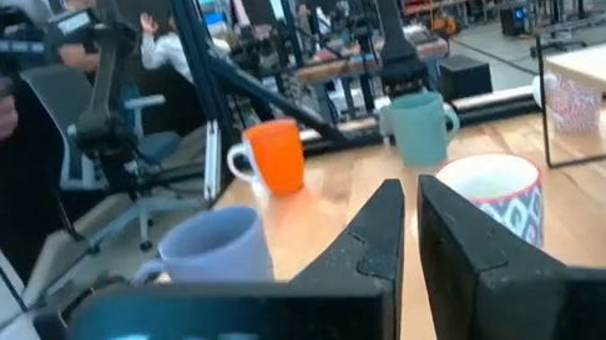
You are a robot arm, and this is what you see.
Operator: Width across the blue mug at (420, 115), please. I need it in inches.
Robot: About 4.0 inches
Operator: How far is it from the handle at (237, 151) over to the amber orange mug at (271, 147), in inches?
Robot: About 2.4 inches
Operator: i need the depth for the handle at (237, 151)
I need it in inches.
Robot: About 24.6 inches
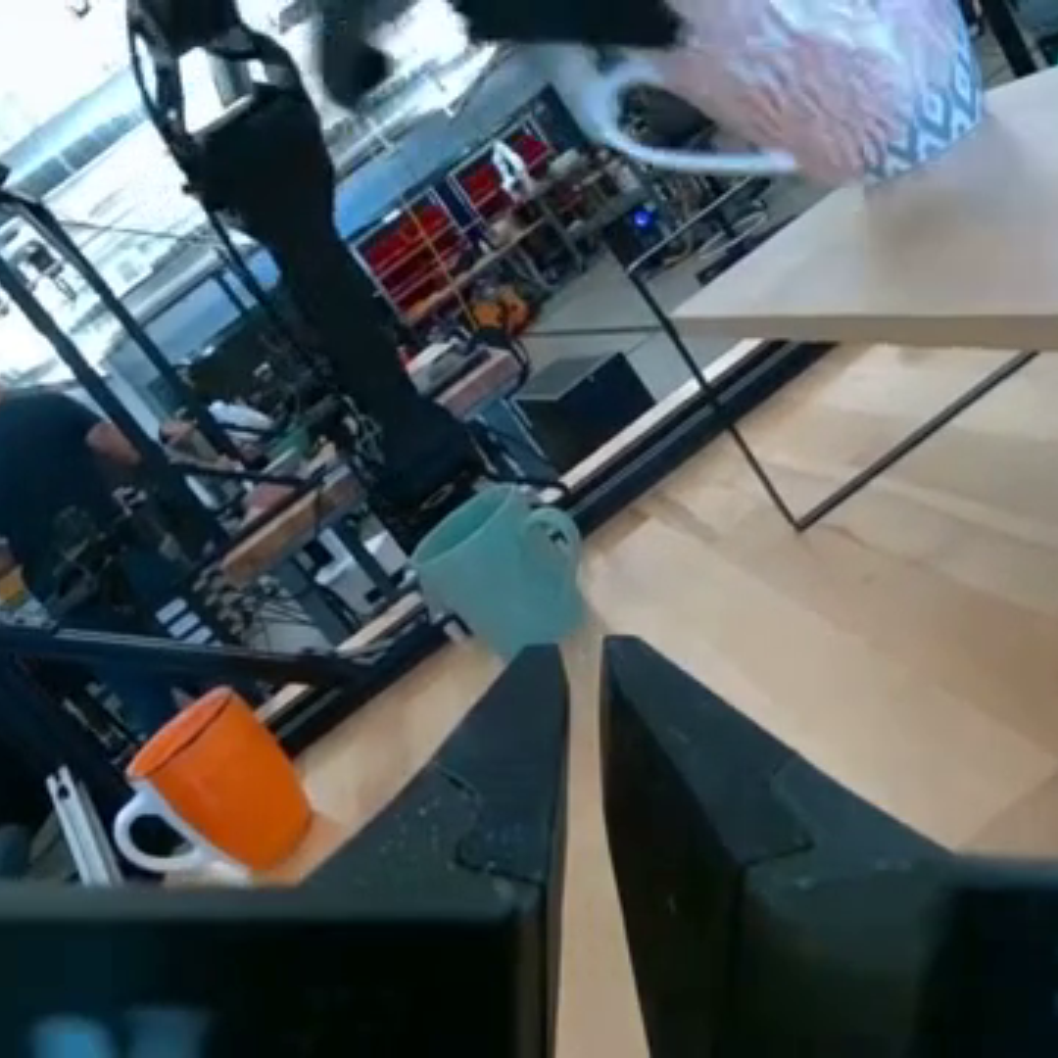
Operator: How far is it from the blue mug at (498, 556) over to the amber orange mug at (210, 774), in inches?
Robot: About 8.9 inches
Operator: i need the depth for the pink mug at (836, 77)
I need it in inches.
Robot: About 14.5 inches
